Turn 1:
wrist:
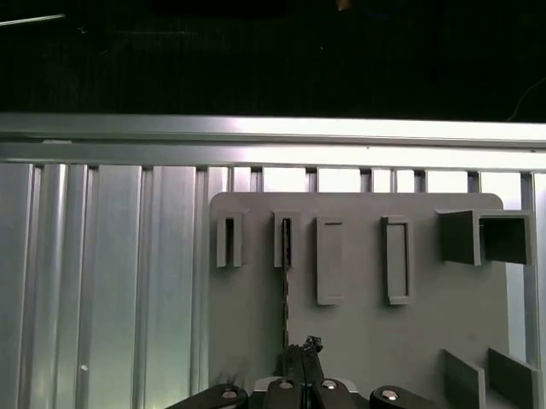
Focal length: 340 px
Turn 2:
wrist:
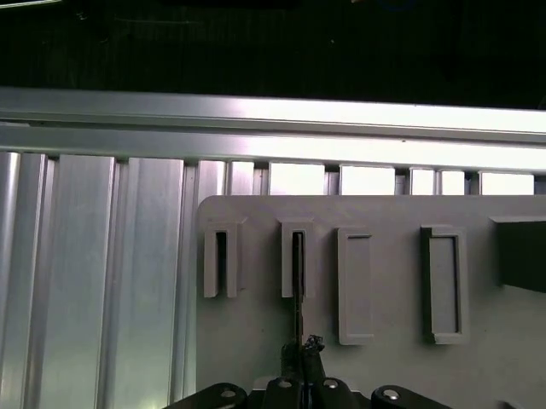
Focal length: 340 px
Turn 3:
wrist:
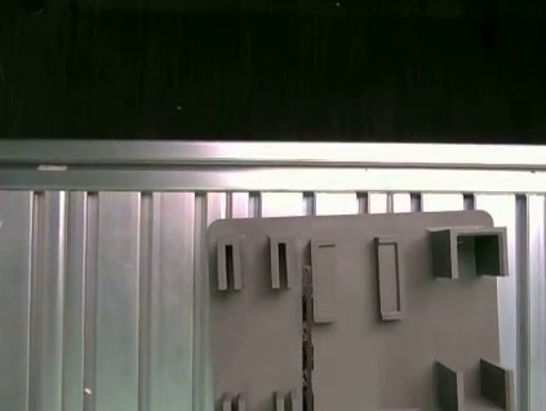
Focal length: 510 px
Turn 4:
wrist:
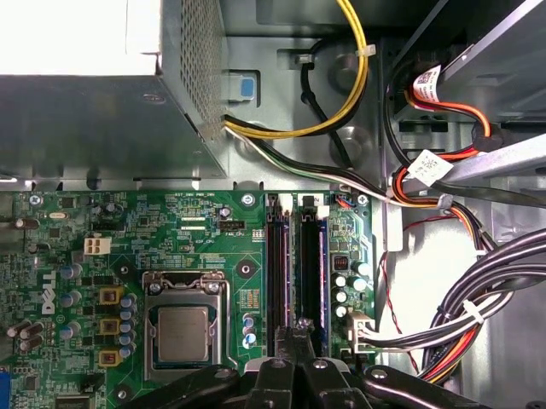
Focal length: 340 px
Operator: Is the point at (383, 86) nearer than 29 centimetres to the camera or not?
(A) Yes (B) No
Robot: (A) Yes
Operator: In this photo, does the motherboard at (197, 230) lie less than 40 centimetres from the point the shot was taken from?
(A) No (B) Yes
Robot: (B) Yes
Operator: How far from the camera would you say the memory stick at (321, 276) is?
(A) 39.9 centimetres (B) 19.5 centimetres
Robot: (B) 19.5 centimetres
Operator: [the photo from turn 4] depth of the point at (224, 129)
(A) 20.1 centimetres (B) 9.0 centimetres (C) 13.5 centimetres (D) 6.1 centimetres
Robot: (A) 20.1 centimetres
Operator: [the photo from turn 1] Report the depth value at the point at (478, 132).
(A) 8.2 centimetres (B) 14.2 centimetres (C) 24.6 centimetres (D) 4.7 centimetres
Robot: (C) 24.6 centimetres
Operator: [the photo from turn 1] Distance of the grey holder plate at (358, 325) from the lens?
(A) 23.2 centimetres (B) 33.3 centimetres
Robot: (A) 23.2 centimetres
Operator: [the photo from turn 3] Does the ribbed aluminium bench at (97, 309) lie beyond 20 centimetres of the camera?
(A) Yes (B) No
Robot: (A) Yes
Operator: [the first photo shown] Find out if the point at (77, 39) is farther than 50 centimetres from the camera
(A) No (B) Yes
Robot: (B) Yes
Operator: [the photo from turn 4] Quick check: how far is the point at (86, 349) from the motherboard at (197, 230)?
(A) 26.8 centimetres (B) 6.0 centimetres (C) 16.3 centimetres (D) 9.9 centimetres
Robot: (D) 9.9 centimetres
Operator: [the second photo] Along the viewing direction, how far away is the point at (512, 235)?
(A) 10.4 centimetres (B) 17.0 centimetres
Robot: (B) 17.0 centimetres
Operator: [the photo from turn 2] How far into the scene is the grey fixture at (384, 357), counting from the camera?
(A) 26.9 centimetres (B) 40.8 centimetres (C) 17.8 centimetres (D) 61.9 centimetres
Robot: (C) 17.8 centimetres
